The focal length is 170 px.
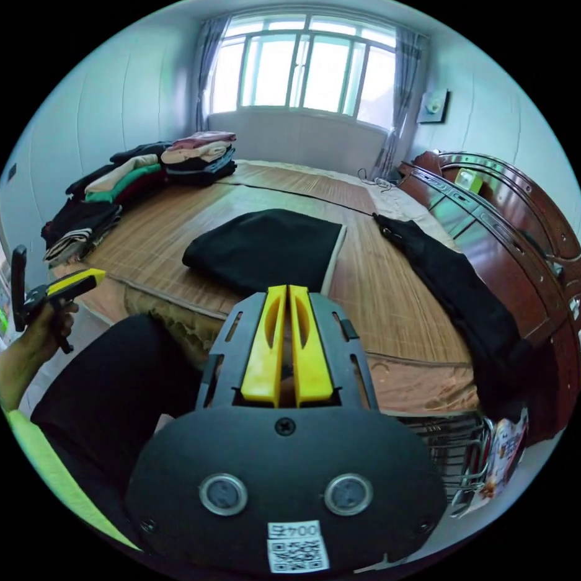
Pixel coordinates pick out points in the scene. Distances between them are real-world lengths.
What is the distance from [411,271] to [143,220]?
0.99m

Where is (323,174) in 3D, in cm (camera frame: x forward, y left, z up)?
(120.9, -26.8, 93.6)

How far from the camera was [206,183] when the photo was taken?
772 mm

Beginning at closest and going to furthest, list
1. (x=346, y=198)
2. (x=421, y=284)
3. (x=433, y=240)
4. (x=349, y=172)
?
(x=421, y=284), (x=433, y=240), (x=346, y=198), (x=349, y=172)

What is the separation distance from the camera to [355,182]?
1.20 metres

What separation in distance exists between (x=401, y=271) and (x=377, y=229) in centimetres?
26.3

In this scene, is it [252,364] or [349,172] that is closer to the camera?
[252,364]

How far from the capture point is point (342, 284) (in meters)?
0.38

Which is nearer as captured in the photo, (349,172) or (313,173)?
(313,173)

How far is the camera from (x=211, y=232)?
0.39 metres

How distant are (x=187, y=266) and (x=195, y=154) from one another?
73.5 cm

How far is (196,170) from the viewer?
71.1cm

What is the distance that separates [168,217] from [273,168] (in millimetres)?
960

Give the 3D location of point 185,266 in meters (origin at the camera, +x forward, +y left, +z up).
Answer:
(0.363, 0.246, 0.057)

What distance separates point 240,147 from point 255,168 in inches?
52.18

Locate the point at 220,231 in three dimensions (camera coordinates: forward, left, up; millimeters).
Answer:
(403, 176, 149)

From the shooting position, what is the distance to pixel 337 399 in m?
0.06

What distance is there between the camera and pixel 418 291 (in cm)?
40.8

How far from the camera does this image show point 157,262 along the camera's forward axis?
36.2 cm

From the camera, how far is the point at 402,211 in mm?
833

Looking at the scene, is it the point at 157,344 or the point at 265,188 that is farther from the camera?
the point at 265,188

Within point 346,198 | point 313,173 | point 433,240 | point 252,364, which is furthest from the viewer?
point 313,173

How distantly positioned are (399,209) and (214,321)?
113.0 cm
